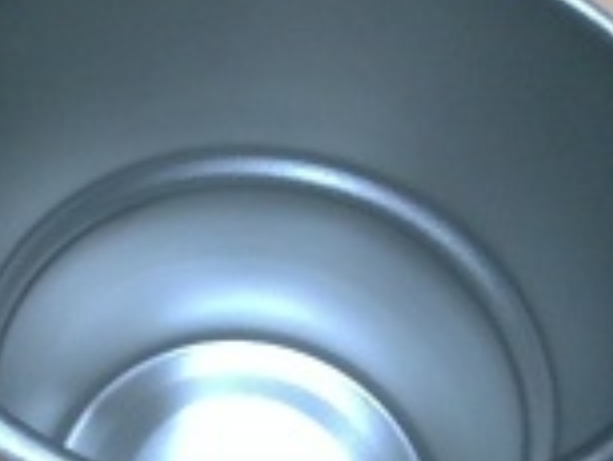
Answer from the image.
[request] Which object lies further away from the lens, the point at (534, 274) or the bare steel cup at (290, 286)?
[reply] The bare steel cup at (290, 286).
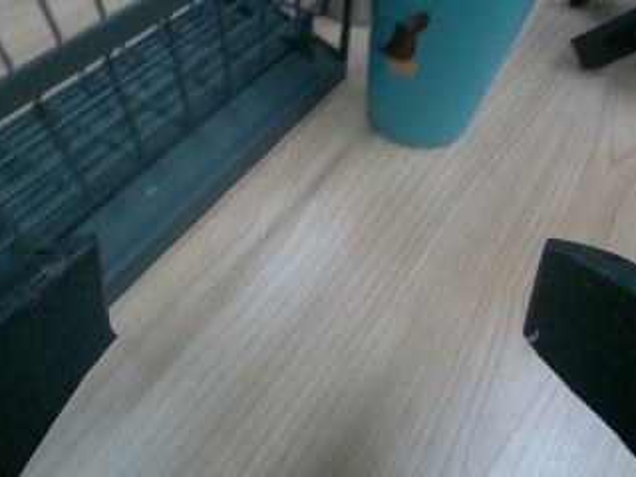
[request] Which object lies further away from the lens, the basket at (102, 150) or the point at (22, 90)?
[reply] The basket at (102, 150).
